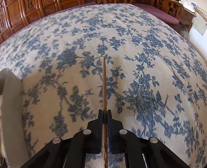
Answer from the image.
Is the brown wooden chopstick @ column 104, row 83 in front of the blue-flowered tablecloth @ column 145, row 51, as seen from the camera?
Yes.
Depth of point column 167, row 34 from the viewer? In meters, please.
0.262 meters.
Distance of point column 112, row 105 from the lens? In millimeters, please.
142 millimeters.
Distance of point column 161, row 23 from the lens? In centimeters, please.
31.9 centimeters.
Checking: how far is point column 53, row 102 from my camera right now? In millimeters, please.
146 millimeters.
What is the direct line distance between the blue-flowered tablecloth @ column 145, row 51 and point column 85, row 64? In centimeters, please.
13.7 centimeters.
